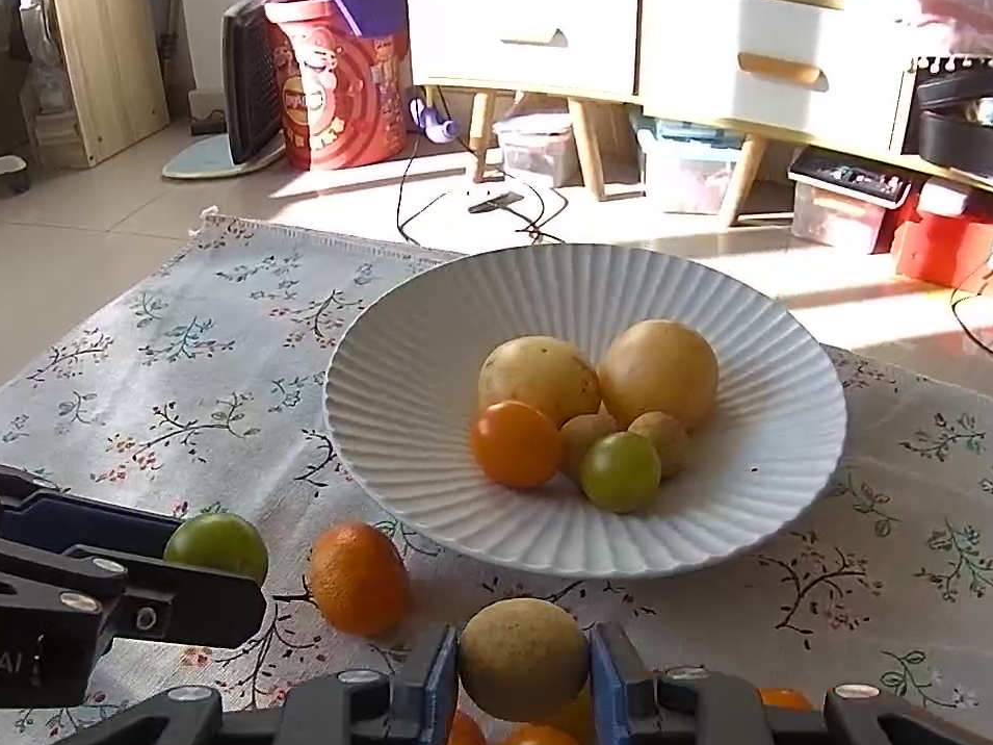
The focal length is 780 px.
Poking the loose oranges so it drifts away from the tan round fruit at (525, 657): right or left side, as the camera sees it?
right
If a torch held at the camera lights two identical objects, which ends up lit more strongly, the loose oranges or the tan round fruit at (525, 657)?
the tan round fruit
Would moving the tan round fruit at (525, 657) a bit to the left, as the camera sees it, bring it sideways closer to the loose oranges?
yes
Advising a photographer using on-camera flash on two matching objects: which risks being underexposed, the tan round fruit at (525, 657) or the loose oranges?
the loose oranges
